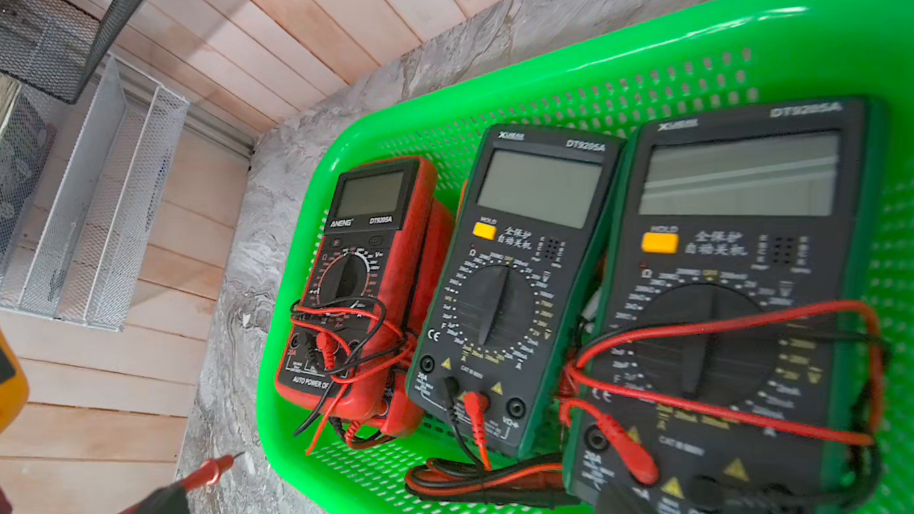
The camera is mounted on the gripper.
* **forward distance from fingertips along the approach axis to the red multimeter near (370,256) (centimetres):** 22
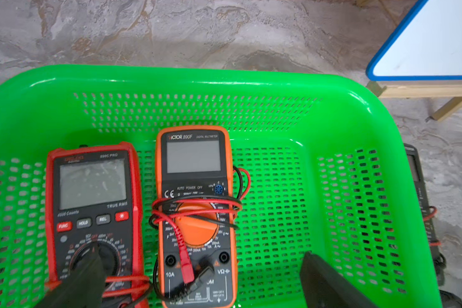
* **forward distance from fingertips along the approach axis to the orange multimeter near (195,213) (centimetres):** 8
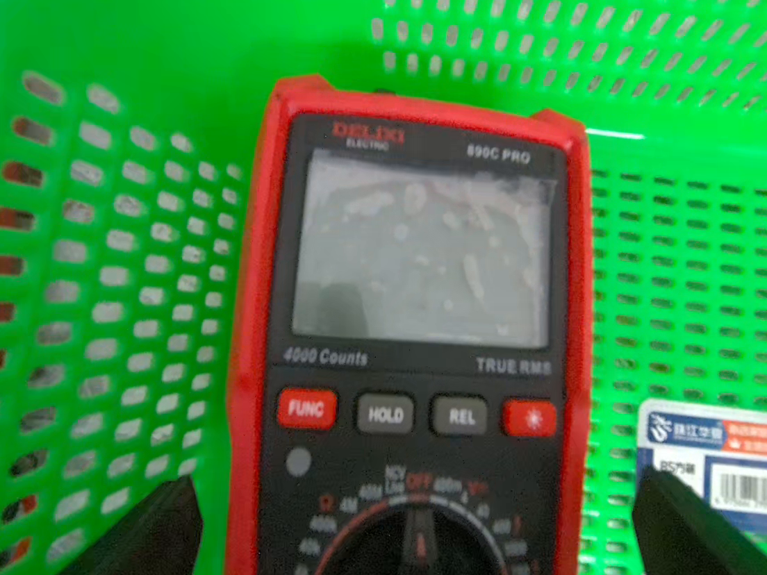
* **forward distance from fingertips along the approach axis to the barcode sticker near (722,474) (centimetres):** 4
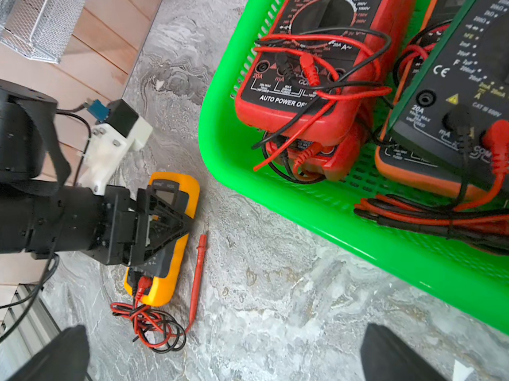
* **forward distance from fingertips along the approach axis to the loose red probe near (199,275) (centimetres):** 19
